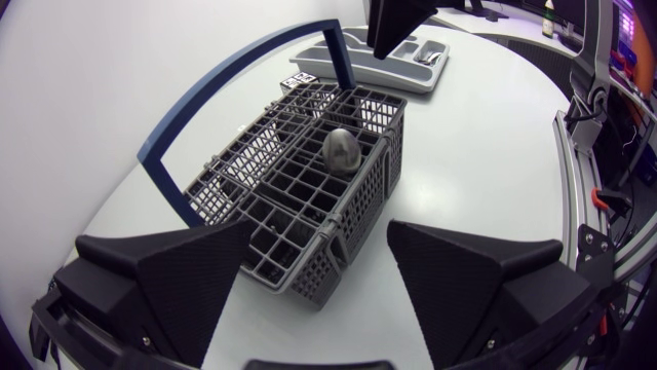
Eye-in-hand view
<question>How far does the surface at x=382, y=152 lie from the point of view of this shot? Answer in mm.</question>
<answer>It's 195 mm away.</answer>
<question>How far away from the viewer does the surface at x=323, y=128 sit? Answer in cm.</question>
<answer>About 22.4 cm from the camera.</answer>
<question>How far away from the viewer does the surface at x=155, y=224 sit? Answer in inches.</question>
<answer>Maybe 13.7 in.</answer>
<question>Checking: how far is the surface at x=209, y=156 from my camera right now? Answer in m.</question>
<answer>Roughly 0.439 m from the viewpoint.</answer>
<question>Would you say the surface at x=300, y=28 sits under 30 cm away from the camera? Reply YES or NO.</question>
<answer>YES</answer>
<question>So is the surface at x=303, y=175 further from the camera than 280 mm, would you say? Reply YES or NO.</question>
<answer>NO</answer>
